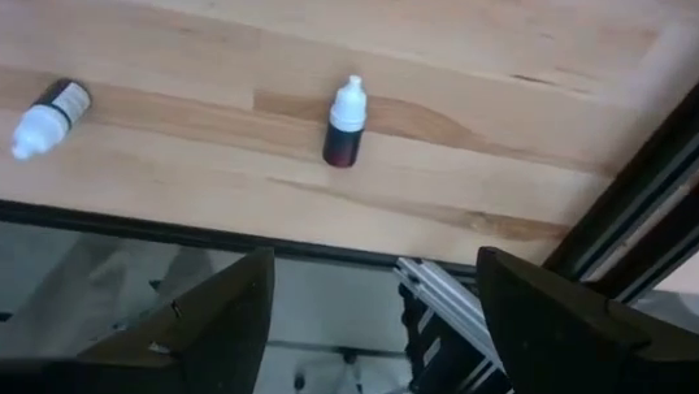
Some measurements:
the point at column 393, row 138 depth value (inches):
9.3
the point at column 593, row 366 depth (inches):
2.6
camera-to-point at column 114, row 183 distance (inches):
9.9
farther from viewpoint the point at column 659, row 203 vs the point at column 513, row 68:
point at column 659, row 203
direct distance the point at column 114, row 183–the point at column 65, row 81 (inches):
2.7
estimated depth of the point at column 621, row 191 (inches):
10.2
